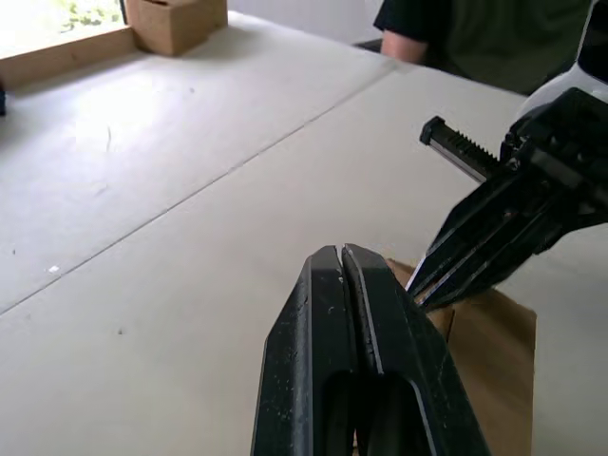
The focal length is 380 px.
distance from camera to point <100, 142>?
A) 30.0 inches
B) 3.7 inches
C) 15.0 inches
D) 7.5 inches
C) 15.0 inches
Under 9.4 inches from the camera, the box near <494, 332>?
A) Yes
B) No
A) Yes
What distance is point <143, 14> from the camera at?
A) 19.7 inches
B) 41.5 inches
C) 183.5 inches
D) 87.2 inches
A) 19.7 inches
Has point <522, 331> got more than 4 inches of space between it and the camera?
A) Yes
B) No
A) Yes
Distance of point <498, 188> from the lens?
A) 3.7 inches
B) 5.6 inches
B) 5.6 inches
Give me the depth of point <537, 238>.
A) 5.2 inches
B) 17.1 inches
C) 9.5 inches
A) 5.2 inches
